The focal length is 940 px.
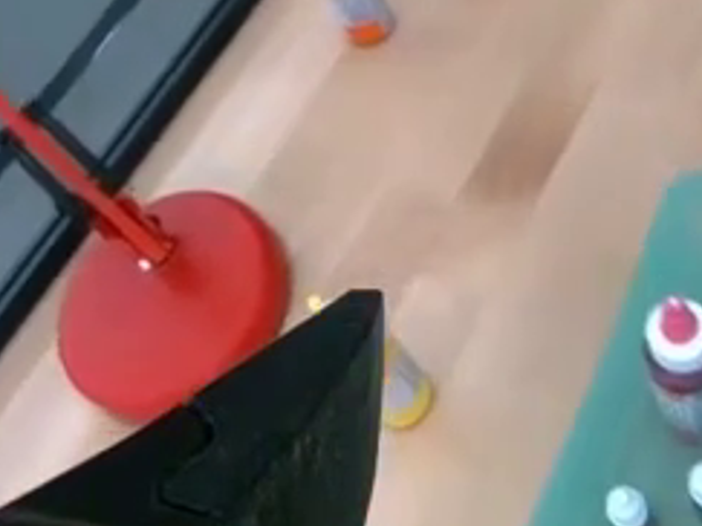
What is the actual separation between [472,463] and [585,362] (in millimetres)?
77

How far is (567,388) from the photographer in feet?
1.573

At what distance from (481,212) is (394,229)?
0.055 meters

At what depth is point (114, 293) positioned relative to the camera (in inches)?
23.34

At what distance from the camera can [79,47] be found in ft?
7.426

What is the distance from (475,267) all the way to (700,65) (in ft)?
0.610

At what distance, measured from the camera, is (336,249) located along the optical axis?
57.9 centimetres

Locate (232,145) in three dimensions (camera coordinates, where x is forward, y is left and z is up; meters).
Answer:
(0.656, 0.080, 0.082)

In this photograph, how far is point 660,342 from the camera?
372 millimetres

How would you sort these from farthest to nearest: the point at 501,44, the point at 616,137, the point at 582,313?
the point at 501,44 > the point at 616,137 > the point at 582,313

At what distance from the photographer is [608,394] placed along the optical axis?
46.8 centimetres

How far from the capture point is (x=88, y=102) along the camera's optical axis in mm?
2160

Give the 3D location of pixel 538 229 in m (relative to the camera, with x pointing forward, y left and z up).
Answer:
(0.531, -0.109, 0.019)

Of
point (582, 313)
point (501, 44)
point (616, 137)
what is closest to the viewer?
point (582, 313)

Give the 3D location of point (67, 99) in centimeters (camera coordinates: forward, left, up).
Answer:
(219.8, 64.4, 38.0)

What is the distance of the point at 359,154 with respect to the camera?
24.04 inches

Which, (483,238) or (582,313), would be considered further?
(483,238)

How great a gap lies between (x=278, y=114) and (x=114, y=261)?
15.0 cm

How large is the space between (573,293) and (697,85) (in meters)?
0.153

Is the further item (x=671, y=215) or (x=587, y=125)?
(x=587, y=125)

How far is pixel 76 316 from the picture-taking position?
596 mm

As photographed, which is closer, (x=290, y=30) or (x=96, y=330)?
(x=96, y=330)

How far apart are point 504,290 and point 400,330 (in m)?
0.063
